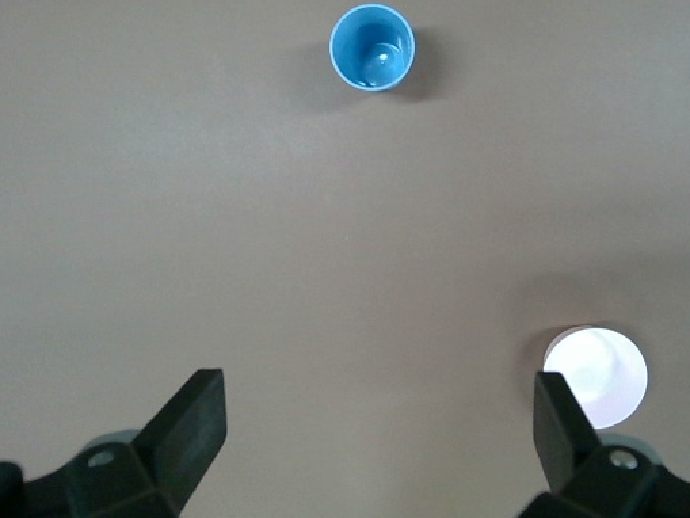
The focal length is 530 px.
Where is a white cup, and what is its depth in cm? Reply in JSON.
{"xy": [597, 373], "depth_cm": 62.9}
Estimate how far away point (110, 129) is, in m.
0.630
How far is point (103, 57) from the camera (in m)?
0.623
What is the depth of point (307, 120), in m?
0.621
